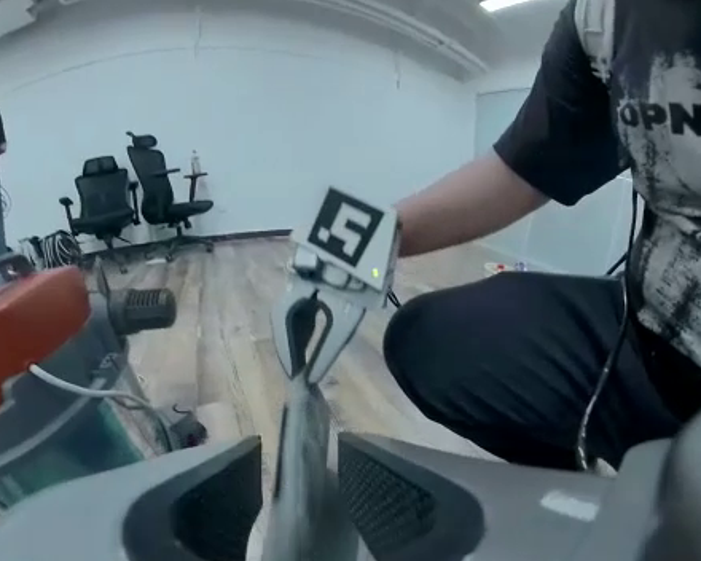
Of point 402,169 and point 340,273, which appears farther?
point 402,169

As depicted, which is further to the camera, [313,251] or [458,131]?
[458,131]

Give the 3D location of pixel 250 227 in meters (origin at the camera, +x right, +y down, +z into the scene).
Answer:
(-1.113, -0.644, 2.613)

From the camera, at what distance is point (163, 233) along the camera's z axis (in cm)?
211.8

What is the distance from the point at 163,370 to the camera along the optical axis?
1.890 feet

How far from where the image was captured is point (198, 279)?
131.8cm

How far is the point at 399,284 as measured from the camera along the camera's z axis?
1.508 metres

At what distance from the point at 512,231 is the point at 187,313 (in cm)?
393.4

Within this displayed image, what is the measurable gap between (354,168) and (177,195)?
209.4 cm

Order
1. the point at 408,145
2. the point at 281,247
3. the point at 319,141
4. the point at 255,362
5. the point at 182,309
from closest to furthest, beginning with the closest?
the point at 255,362, the point at 182,309, the point at 281,247, the point at 319,141, the point at 408,145

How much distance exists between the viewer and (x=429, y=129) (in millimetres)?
3381

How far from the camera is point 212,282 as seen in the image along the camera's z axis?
128.3 cm

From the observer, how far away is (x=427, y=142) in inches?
135.10

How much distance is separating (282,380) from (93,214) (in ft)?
7.815

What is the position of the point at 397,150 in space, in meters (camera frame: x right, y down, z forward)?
(0.681, -1.769, 3.241)

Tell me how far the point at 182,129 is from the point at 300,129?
1.264 m

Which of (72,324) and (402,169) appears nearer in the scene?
(72,324)

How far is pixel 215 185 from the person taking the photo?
2.268 m

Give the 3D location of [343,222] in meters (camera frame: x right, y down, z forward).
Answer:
(-0.005, -0.051, 0.214)

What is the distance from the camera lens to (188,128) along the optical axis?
6.387 ft

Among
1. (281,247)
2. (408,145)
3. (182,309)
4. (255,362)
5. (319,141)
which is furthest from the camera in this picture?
(408,145)

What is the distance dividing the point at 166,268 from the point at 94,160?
150.1 cm

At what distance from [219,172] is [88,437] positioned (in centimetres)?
273.6
